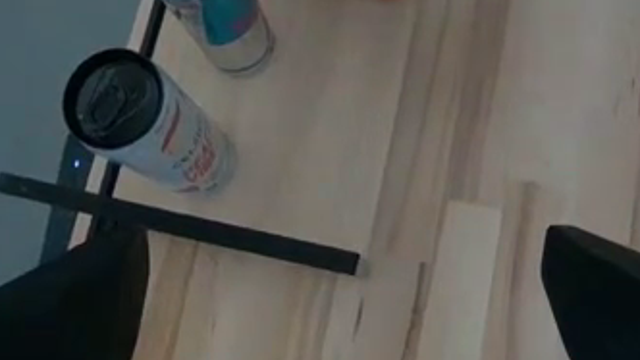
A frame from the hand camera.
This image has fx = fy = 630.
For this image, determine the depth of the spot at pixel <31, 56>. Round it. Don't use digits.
One hundred forty-eight centimetres
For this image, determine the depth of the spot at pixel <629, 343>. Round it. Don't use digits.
Nine centimetres
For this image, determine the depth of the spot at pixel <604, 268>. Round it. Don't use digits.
Nine centimetres
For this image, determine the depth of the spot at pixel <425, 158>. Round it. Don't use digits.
Forty-nine centimetres
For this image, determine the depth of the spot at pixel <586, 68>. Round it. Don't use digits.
Forty-nine centimetres
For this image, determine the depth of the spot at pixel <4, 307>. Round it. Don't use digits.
Seven centimetres
